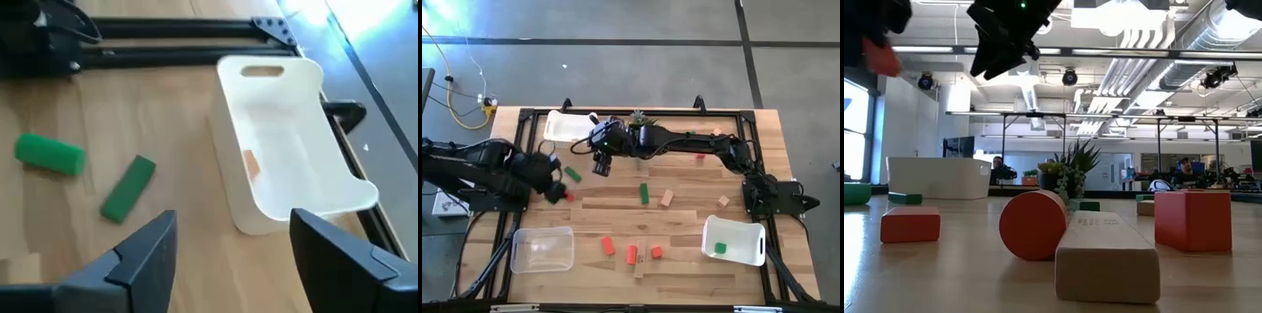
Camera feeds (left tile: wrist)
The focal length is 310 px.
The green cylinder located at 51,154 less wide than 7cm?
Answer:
Yes.
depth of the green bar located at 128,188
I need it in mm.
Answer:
About 321mm from the camera.
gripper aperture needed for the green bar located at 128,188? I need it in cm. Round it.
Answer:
Something like 3cm.
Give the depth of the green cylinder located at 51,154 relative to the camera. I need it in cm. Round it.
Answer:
Approximately 31cm.
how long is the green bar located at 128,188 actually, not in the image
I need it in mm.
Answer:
I'd put the green bar located at 128,188 at 77mm.
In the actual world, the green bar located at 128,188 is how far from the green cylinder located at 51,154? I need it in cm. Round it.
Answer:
Somewhere around 8cm.
